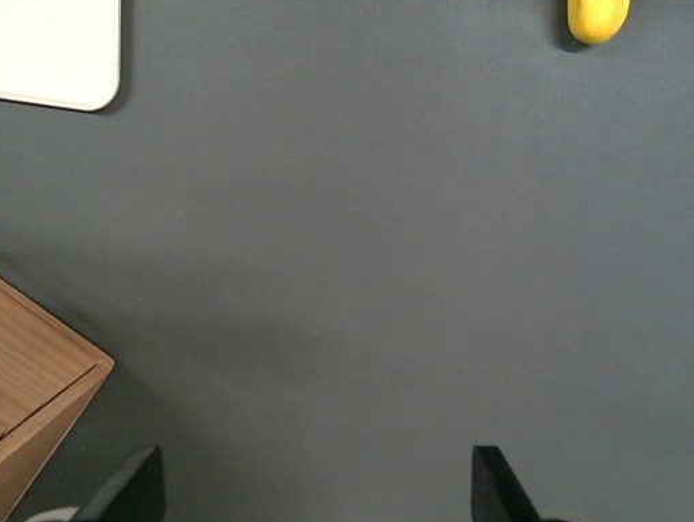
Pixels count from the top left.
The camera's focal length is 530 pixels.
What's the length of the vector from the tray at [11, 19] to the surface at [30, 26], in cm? around 1.9 centimetres
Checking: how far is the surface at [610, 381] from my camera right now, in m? around 0.579 metres
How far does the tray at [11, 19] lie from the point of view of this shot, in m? around 0.510 metres
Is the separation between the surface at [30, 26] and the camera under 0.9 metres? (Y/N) Y
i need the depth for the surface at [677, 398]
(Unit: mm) around 580 millimetres
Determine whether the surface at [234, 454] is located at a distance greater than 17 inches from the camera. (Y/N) Y
